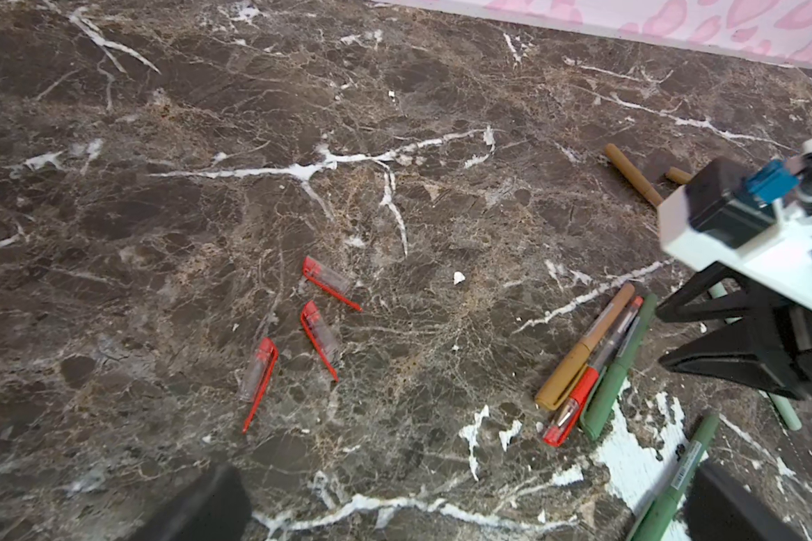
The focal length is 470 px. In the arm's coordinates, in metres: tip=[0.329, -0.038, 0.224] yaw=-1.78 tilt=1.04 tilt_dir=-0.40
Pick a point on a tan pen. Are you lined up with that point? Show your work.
Tan pen: at (569, 369)
Where the gripper would land if lowered straight down: (339, 517)
Gap right in the picture ≈ 0.154 m
Gap up in the picture ≈ 0.088 m
Picture right, in the arm's axes = (cos(yaw), sin(yaw)) = (cos(-1.78), sin(-1.78)) = (-0.208, -0.978)
Picture up, in the arm's axes = (-sin(yaw), cos(yaw)) = (0.978, -0.208)
Move = gap right × picture right + gap up × picture up = 0.154 × (-0.208, -0.978) + 0.088 × (0.978, -0.208) = (0.054, -0.169) m
Goal = tip + move = (0.329, -0.038) + (0.054, -0.169) = (0.383, -0.207) m
Length of the move = √(0.054² + (-0.169)²) = 0.177 m
Lined up (within 0.02 m)? 0.177 ≥ 0.02, so no
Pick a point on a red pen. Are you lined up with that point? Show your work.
Red pen: at (564, 418)
Where the gripper would land if lowered straight down: (339, 517)
Gap right in the picture ≈ 0.149 m
Gap up in the picture ≈ 0.056 m
Picture right, in the arm's axes = (cos(yaw), sin(yaw)) = (cos(-1.78), sin(-1.78)) = (-0.208, -0.978)
Picture up, in the arm's axes = (-sin(yaw), cos(yaw)) = (0.978, -0.208)
Move = gap right × picture right + gap up × picture up = 0.149 × (-0.208, -0.978) + 0.056 × (0.978, -0.208) = (0.024, -0.157) m
Goal = tip + move = (0.329, -0.038) + (0.024, -0.157) = (0.353, -0.195) m
Length of the move = √(0.024² + (-0.157)²) = 0.159 m
Lined up (within 0.02 m)? 0.159 ≥ 0.02, so no
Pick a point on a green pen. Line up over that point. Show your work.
Green pen: at (653, 523)
Where the gripper would land if lowered straight down: (339, 517)
Gap right in the picture ≈ 0.206 m
Gap up in the picture ≈ -0.004 m
Picture right, in the arm's axes = (cos(yaw), sin(yaw)) = (cos(-1.78), sin(-1.78)) = (-0.208, -0.978)
Picture up, in the arm's axes = (-sin(yaw), cos(yaw)) = (0.978, -0.208)
Move = gap right × picture right + gap up × picture up = 0.206 × (-0.208, -0.978) + (-0.004) × (0.978, -0.208) = (-0.047, -0.201) m
Goal = tip + move = (0.329, -0.038) + (-0.047, -0.201) = (0.282, -0.239) m
Length of the move = √((-0.047)² + (-0.201)²) = 0.206 m
Lined up already (within 0.02 m)? 0.206 ≥ 0.02, so no
